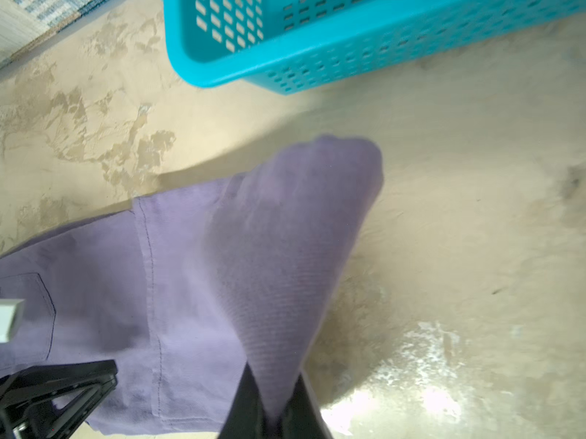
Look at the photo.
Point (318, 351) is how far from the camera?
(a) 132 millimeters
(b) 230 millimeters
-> (b) 230 millimeters
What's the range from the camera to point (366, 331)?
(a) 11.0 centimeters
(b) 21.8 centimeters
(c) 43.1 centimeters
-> (b) 21.8 centimeters
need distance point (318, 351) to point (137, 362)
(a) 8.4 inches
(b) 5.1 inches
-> (a) 8.4 inches
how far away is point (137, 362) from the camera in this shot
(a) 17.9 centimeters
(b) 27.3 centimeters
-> (b) 27.3 centimeters
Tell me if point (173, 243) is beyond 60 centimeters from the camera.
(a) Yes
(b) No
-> (b) No
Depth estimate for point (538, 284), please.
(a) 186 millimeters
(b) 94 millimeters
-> (a) 186 millimeters
